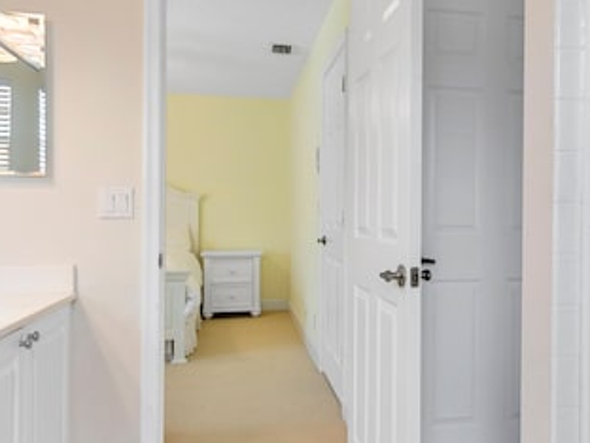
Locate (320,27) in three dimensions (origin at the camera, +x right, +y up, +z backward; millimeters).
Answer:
(195, 1338, -3871)

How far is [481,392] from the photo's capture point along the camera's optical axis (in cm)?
234

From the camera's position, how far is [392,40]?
170 cm

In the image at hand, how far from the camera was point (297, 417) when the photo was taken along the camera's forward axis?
305cm

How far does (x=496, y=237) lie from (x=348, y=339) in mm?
766

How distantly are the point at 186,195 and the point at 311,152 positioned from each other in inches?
76.4

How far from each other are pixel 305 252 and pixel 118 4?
3.01 m

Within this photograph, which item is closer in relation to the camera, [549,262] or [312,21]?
[549,262]

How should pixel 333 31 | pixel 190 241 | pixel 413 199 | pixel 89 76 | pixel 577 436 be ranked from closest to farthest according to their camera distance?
pixel 577 436
pixel 413 199
pixel 89 76
pixel 333 31
pixel 190 241

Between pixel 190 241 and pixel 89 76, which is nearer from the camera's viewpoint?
pixel 89 76

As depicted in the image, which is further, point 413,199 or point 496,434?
point 496,434

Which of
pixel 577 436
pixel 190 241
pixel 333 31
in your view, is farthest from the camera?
pixel 190 241

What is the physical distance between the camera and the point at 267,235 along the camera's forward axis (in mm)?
6307

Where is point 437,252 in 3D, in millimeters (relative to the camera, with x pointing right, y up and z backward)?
(610, -132, -2300)

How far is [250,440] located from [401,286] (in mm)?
1558

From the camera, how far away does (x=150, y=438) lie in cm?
223

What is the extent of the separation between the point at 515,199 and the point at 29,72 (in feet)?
6.37

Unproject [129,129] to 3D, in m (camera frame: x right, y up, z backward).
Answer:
(-0.60, 0.35, -2.23)

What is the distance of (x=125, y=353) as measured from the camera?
7.35 ft

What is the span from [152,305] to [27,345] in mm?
527

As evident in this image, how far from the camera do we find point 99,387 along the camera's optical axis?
224 cm

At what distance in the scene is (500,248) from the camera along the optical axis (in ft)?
7.56

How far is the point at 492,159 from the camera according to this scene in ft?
7.54
